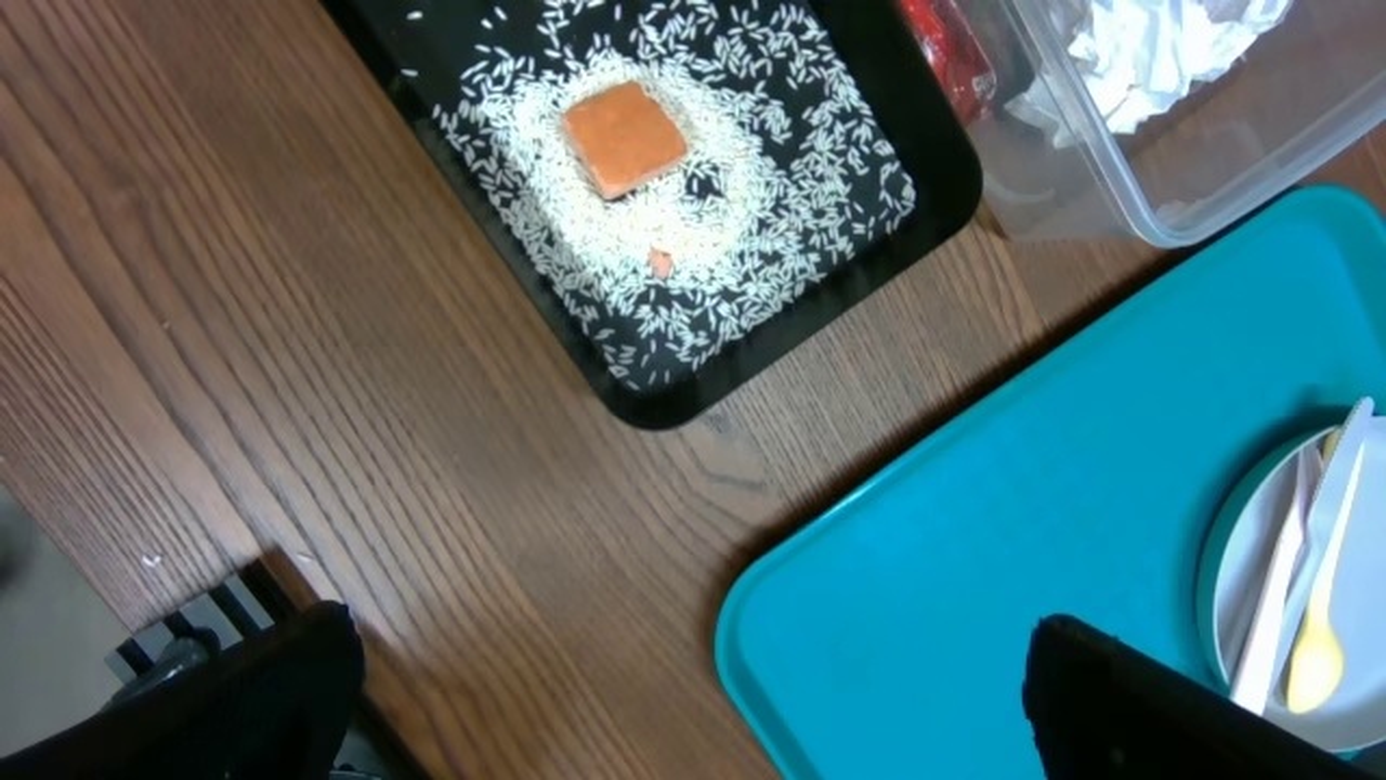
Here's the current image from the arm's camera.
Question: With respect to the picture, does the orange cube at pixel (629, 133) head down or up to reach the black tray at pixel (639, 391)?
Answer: down

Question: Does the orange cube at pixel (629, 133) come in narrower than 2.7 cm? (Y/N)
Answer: N

